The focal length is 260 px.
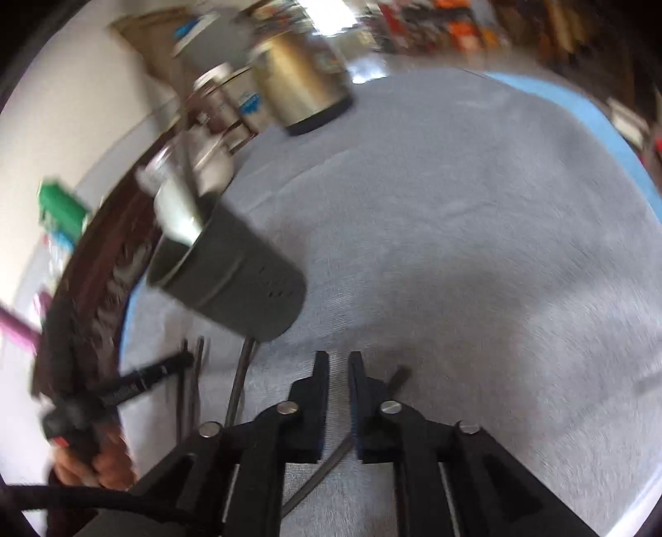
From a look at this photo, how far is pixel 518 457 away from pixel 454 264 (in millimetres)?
115

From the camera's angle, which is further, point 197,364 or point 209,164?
point 209,164

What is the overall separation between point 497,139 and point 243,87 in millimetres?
2183

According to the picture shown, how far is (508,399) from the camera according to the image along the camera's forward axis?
92mm

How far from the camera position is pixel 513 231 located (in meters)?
0.128

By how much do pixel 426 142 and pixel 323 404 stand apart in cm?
24.3

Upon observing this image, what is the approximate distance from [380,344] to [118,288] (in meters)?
0.615

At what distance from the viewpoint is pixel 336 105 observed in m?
0.351

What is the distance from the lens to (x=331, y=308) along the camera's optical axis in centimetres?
16.8

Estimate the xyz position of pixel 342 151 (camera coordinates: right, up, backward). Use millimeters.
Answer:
(9, 166, -270)

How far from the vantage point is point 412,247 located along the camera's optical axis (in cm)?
16.1

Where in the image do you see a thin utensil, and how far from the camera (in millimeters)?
(326, 466), 117 millimeters

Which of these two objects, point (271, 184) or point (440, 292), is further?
point (271, 184)

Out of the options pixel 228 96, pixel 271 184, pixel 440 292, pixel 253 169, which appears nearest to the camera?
pixel 440 292

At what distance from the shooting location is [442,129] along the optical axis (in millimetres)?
209

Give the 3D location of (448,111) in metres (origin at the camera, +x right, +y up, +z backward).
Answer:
(0.132, 0.209, -0.220)

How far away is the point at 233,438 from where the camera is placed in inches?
2.66

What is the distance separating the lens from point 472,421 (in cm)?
9.6
